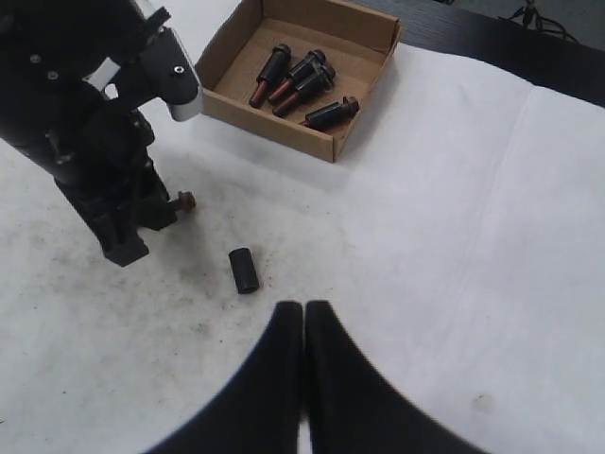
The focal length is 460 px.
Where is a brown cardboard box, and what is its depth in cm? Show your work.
Position in the image: (357, 37)
Endpoints: (218, 32), (369, 93)
Span in the image = √((369 - 218)² + (93 - 32)²) = 163 px
Actual span ≈ 16.0 cm
Distance from the camera = focal length · actual span / span in the image = 460 · 16.0 / 163 = 45.2 cm
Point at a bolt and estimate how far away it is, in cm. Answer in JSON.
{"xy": [183, 203], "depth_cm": 40.2}
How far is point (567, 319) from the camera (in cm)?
35.4
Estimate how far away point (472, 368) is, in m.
0.34
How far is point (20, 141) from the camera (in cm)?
25.3
